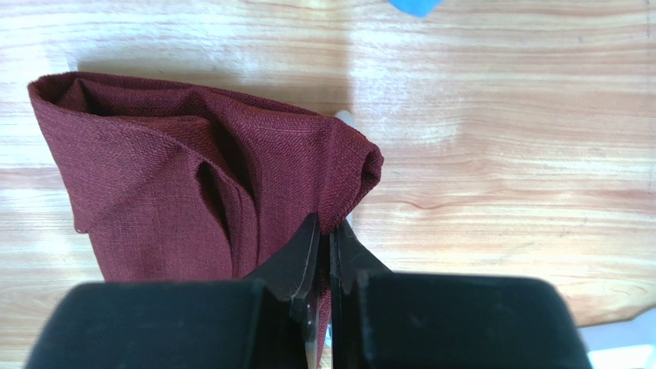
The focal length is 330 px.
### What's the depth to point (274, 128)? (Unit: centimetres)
roughly 14.6 centimetres

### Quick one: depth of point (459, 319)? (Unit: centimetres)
roughly 3.1 centimetres

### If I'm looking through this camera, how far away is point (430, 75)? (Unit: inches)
roughly 5.8 inches

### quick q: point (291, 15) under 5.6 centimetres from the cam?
no

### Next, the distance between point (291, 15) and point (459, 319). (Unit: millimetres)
roughly 134 millimetres

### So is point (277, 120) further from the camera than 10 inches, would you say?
no

